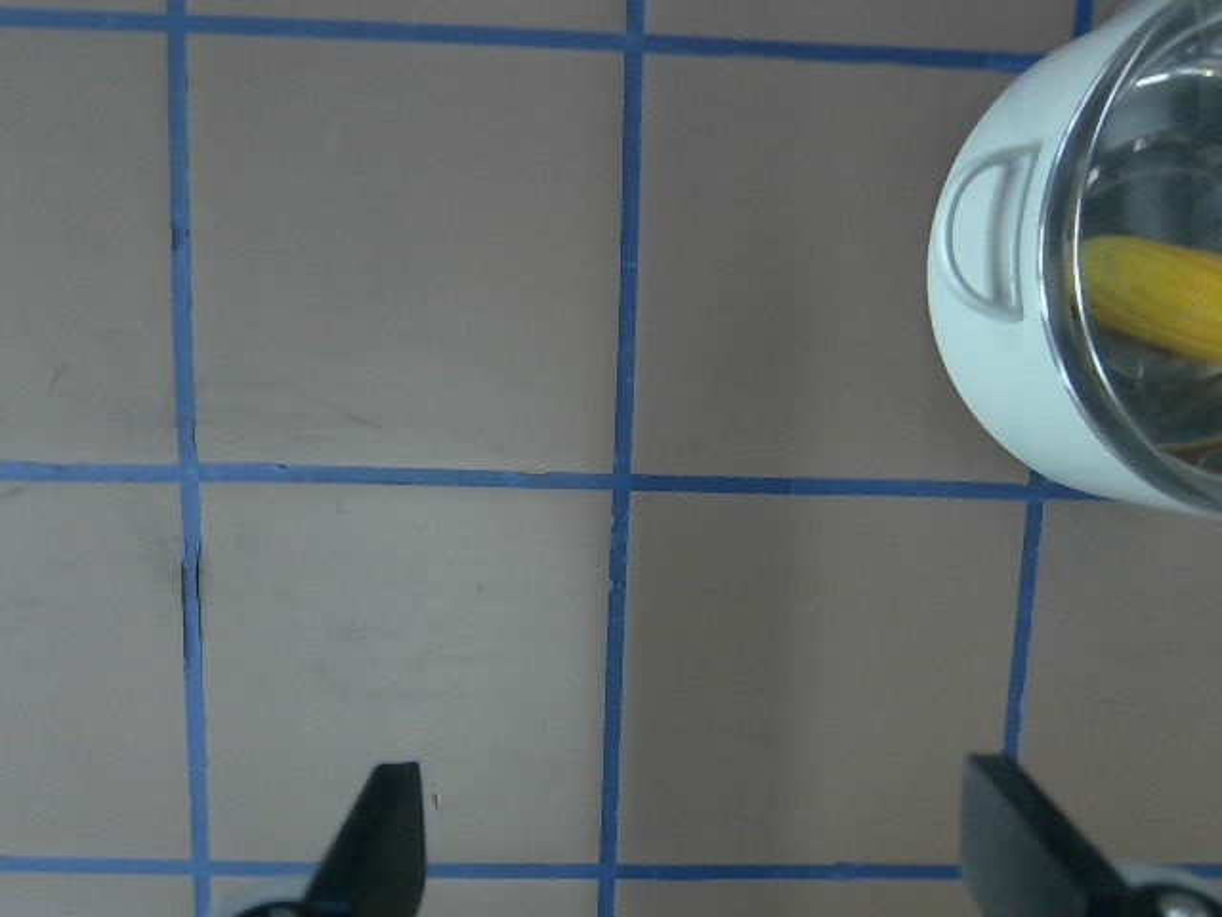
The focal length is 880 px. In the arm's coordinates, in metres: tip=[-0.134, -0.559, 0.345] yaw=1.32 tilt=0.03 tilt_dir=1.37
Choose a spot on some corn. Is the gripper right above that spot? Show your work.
Corn: pixel (1156, 291)
Where the gripper would land: (618, 500)
Error right in the image ≈ 0.252 m
Error up in the image ≈ 0.109 m
Image right, in the arm's axes = (cos(yaw), sin(yaw)) = (cos(1.32), sin(1.32)) = (0.248, 0.969)
Image up, in the arm's axes = (-sin(yaw), cos(yaw)) = (-0.969, 0.248)
Move = error right · image right + error up · image up = 0.252 · (0.248, 0.969) + 0.109 · (-0.969, 0.248) = (-0.043, 0.271) m
Goal = tip + move = (-0.134, -0.559) + (-0.043, 0.271) = (-0.177, -0.288) m
Length of the move = √((-0.043)² + 0.271²) = 0.274 m
Lined up (within 0.02 m)? 0.274 ≥ 0.02, so no
